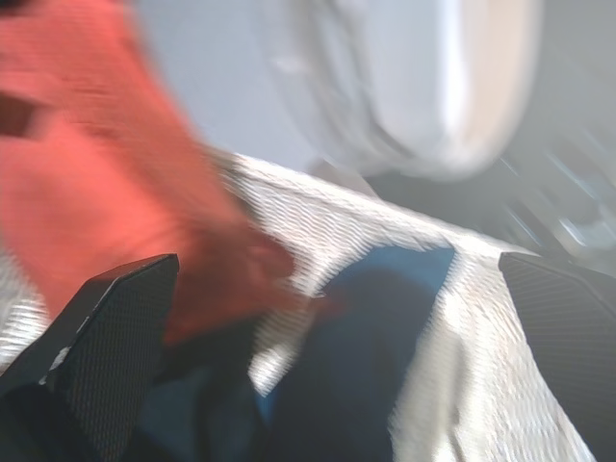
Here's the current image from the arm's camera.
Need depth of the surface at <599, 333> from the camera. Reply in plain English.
The camera sees the surface at <599, 333> at a depth of 0.073 metres.
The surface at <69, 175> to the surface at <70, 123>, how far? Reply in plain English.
distance from the surface at <69, 175> to the surface at <70, 123> is roughly 0.021 metres
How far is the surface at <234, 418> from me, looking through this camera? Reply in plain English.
The surface at <234, 418> sits 0.272 metres from the camera.
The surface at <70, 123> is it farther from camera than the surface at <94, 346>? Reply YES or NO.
YES
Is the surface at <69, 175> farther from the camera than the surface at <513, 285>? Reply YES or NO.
YES
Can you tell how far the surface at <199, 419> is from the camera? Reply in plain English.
The depth of the surface at <199, 419> is 0.257 metres.
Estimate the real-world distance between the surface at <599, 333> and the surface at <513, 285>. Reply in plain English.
A straight line from the surface at <599, 333> to the surface at <513, 285> would be 0.029 metres long.
